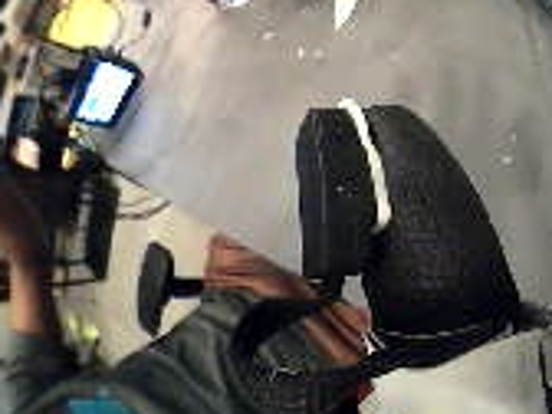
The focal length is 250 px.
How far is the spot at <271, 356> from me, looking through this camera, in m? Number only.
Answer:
0.308
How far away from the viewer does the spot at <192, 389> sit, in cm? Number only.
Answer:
26.0
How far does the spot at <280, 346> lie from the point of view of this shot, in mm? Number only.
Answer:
315
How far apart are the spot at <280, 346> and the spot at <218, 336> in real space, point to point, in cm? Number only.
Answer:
8.7
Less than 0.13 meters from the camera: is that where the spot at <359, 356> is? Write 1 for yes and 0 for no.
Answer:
0
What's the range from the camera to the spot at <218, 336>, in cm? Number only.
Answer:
32.7
